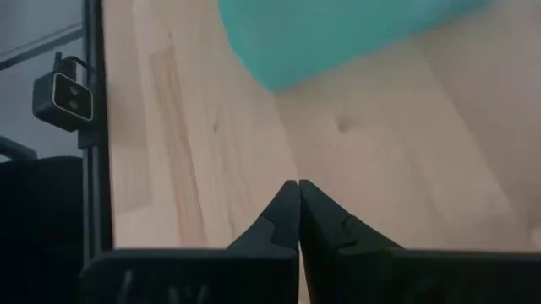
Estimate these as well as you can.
Work out which of pixel x=122, y=71 and pixel x=520, y=78 is closer to the camera.
Answer:
Pixel x=520, y=78.
Work out which of pixel x=363, y=79 and pixel x=190, y=105 is closer to the camera.
Answer:
Pixel x=363, y=79.
What depth does the camera see pixel x=58, y=101 at?
Answer:
263 millimeters.
